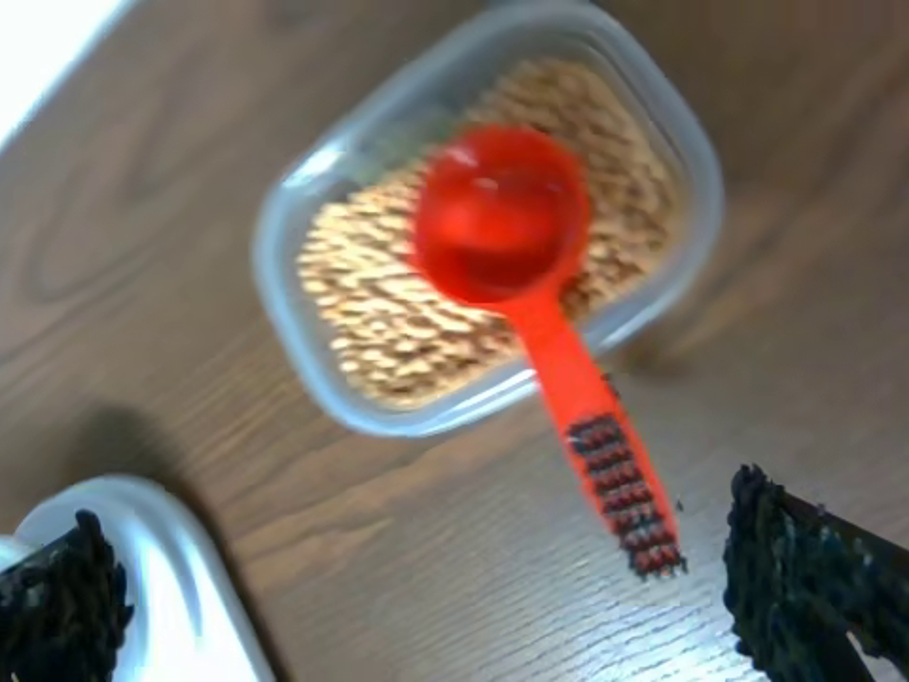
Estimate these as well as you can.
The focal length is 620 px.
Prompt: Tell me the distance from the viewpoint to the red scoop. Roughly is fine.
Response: 214 mm

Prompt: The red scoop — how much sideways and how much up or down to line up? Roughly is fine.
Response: 34 mm right and 22 mm up

